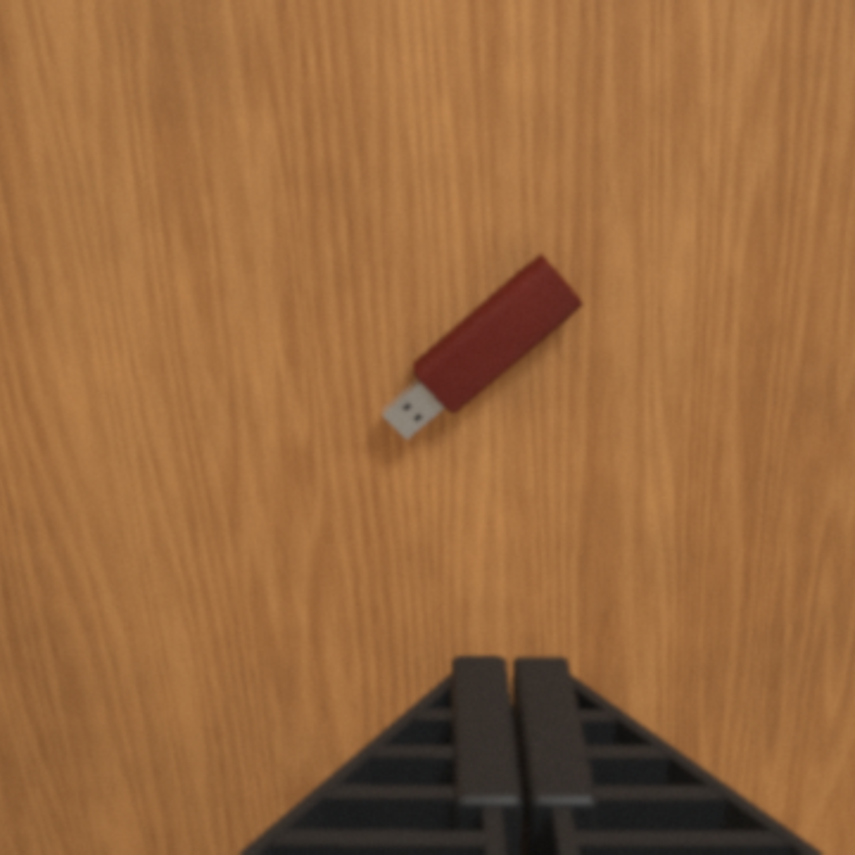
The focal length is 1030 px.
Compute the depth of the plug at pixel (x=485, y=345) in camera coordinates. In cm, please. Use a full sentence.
In this image, the depth of the plug at pixel (x=485, y=345) is roughly 22 centimetres.
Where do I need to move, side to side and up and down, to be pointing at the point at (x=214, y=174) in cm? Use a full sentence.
For a straight-on approach to the point at (x=214, y=174), shift the end effector 6 centimetres left and 5 centimetres up.
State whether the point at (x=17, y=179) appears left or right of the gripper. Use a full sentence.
With respect to the fingers, the point at (x=17, y=179) is located on the left.
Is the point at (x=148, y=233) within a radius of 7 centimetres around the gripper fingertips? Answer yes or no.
No.
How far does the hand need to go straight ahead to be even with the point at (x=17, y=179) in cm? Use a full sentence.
Along where the gripper points, the separation between its tips and the point at (x=17, y=179) is 12 centimetres.
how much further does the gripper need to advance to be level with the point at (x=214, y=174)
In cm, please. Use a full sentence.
Along where the gripper points, the separation between its tips and the point at (x=214, y=174) is 12 centimetres.
